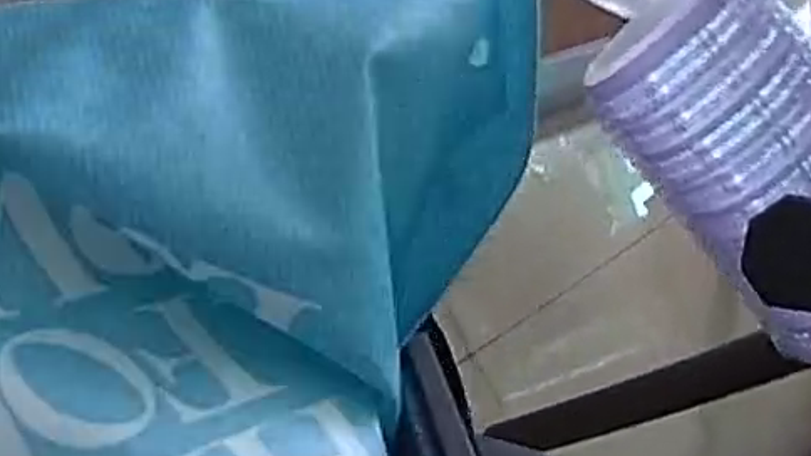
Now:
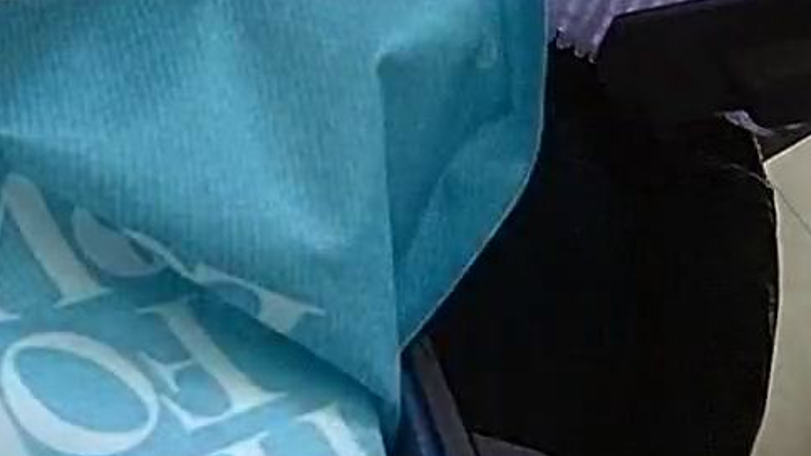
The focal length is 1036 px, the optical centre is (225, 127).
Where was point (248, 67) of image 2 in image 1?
moved
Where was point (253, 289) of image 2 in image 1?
moved
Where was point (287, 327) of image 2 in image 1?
moved
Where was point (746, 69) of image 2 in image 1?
moved
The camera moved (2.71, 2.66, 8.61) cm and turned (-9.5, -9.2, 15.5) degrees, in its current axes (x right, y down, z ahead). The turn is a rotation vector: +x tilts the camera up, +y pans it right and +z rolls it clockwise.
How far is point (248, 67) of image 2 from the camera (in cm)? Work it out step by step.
In image 1: it moved, so can't triangulate
Depth by eye ≈ 10.0 cm
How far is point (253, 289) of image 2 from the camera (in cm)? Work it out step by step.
In image 1: it moved, so can't triangulate
Depth by eye ≈ 9.1 cm
